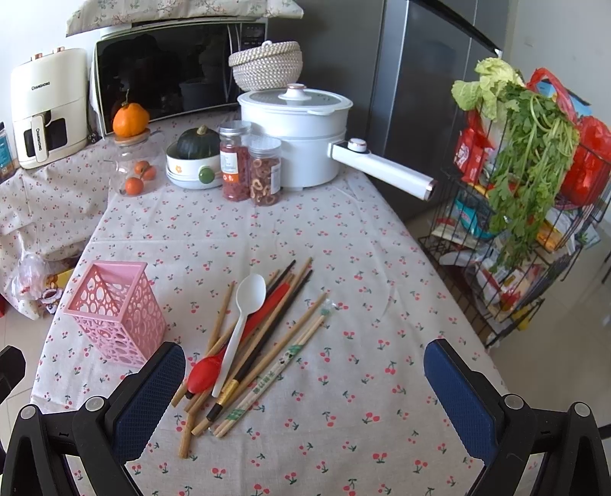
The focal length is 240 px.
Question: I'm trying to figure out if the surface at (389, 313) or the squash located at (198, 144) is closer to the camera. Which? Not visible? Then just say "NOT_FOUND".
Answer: The surface at (389, 313).

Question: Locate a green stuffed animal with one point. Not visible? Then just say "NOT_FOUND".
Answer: NOT_FOUND

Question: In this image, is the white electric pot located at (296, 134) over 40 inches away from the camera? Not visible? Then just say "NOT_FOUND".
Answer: No.

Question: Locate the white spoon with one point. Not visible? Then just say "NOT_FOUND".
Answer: (243, 317)

